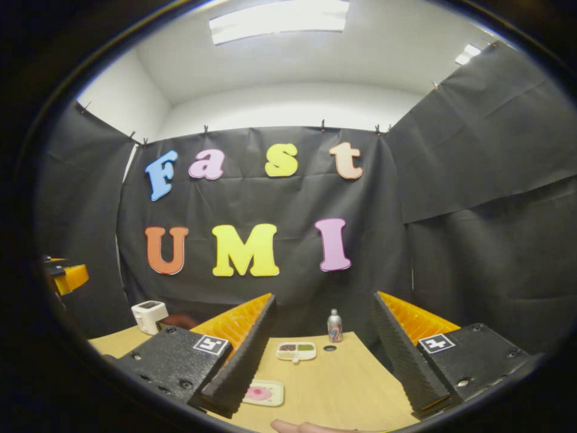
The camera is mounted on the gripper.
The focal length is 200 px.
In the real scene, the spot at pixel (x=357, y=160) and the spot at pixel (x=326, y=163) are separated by 19.6cm, point to point.
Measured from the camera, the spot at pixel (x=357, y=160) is 106.2cm away.
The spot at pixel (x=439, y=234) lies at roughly 66.1cm from the camera.
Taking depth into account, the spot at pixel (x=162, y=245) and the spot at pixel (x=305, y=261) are 80.4cm apart.
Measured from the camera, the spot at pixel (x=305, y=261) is 93.5cm away.
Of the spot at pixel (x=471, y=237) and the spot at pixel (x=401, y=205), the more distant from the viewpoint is the spot at pixel (x=401, y=205).
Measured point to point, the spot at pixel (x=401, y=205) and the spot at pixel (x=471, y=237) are 49.5cm apart.
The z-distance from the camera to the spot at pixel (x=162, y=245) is 91.4cm.
